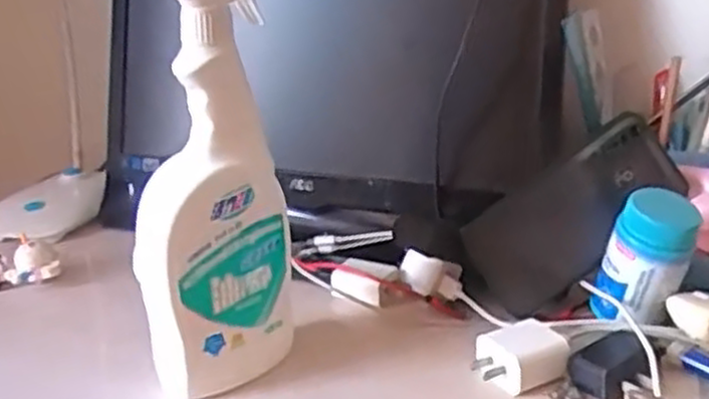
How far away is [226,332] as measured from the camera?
49.1 centimetres

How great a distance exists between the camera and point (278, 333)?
522 millimetres

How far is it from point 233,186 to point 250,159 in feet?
0.063

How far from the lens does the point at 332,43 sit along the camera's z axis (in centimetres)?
70.2

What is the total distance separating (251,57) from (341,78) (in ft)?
0.286

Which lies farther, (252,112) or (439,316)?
(439,316)

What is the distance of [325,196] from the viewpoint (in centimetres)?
69.0

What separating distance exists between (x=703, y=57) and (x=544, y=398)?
0.319m

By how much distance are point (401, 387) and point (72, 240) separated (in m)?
0.368

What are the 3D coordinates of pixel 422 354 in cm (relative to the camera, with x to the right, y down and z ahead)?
(4.6, 10.4, 54.1)

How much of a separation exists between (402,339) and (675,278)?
0.189 m

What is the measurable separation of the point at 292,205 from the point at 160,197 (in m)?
0.227

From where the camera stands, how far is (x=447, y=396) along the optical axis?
498 millimetres

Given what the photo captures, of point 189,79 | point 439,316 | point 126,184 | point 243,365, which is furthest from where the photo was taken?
point 126,184

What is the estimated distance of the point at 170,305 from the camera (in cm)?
46.9

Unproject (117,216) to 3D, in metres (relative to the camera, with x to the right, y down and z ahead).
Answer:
(-0.228, 0.016, 0.751)

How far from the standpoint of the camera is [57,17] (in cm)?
86.3

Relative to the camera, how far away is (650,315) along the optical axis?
0.540m

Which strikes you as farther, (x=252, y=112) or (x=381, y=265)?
(x=381, y=265)

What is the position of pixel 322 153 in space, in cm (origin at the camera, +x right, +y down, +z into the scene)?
(-3.0, -4.4, 72.8)

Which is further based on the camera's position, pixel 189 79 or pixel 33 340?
pixel 33 340

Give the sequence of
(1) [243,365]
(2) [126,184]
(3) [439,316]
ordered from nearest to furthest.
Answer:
(1) [243,365] < (3) [439,316] < (2) [126,184]

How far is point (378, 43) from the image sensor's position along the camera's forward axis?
0.683m
